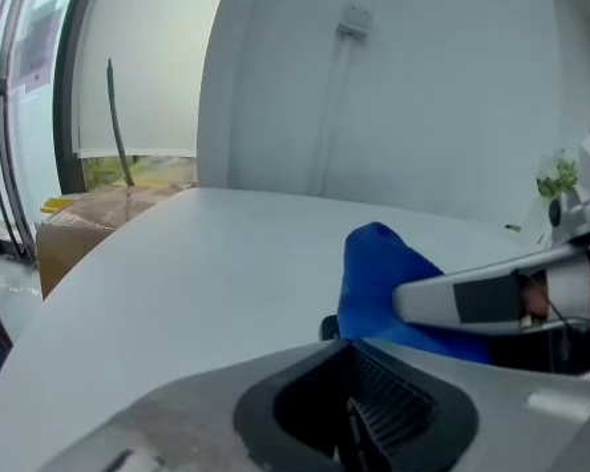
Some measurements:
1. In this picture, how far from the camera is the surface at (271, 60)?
17 inches
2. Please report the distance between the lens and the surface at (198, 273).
9 inches
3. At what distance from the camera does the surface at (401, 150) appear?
21 inches
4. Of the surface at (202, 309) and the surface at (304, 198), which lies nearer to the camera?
The surface at (202, 309)
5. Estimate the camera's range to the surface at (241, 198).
17 inches
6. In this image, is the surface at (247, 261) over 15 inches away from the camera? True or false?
False
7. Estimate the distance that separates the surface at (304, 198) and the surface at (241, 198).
6 inches
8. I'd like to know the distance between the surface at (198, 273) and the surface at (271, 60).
21 inches
